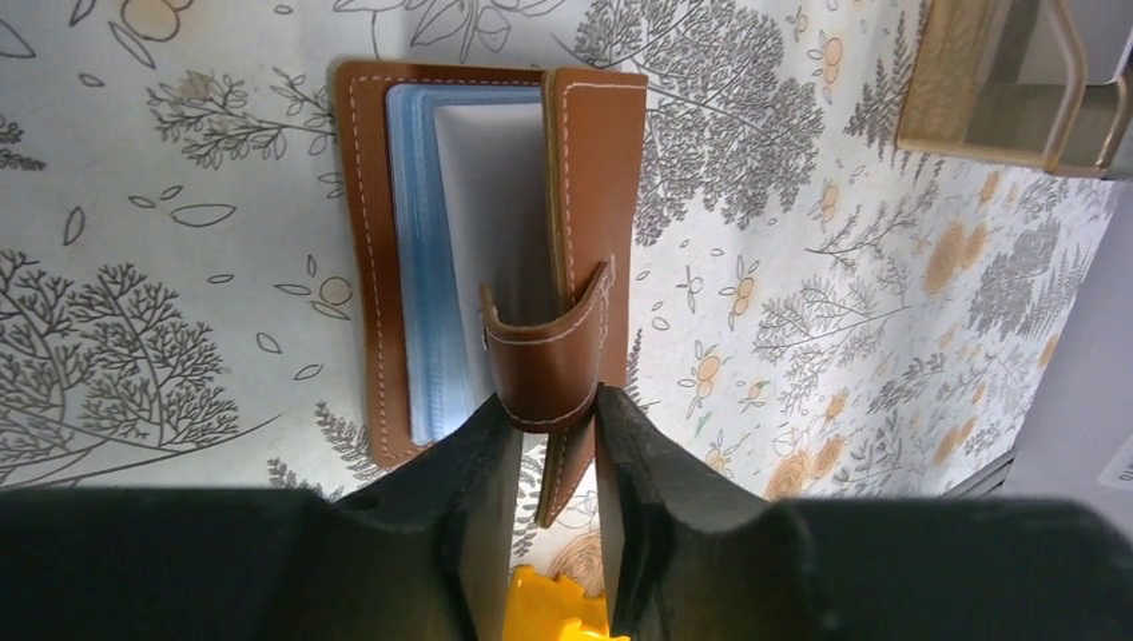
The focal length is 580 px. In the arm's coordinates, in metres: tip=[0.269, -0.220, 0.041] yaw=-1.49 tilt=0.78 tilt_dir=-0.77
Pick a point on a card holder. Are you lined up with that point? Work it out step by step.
Card holder: pixel (556, 357)
Where the gripper would land if lowered straight down: (496, 354)
Error right in the image ≈ -0.020 m, after correcting for the viewing angle (in raw pixels, the point is right of the landing spot)
Error up in the image ≈ 0.028 m
Image right, in the arm's axes = (cos(yaw), sin(yaw)) = (cos(-1.49), sin(-1.49)) = (0.081, -0.997)
Image up, in the arm's axes = (-sin(yaw), cos(yaw)) = (0.997, 0.081)
Move = error right × image right + error up × image up = -0.020 × (0.081, -0.997) + 0.028 × (0.997, 0.081) = (0.026, 0.022) m
Goal = tip + move = (0.269, -0.220) + (0.026, 0.022) = (0.295, -0.198) m
Length of the move = √(0.026² + 0.022²) = 0.034 m
Lined up (within 0.02 m)? 0.034 ≥ 0.02, so no
